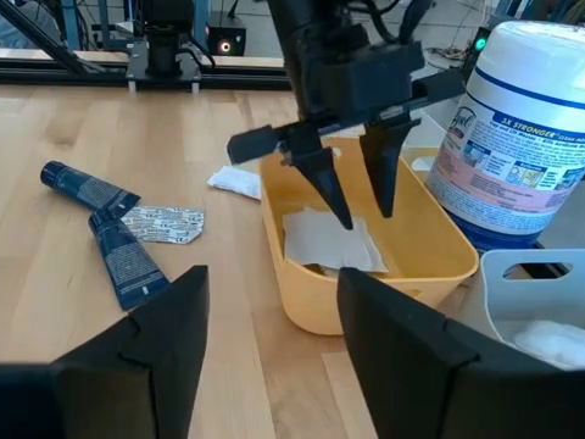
[request] Does pushing the gripper 0.4 m ahead make its fingertips overshoot the yellow plastic tray at pixel <425, 261>?
[reply] Yes.
[request] Versus the yellow plastic tray at pixel <425, 261>, is the foil sachet at pixel <163, 222> further right or further left in the image?
[reply] Left.
[request] Suppose the gripper extends 0.12 m forward. Do the fingertips end up beyond the point level with the foil sachet at pixel <163, 222>?
[reply] No.
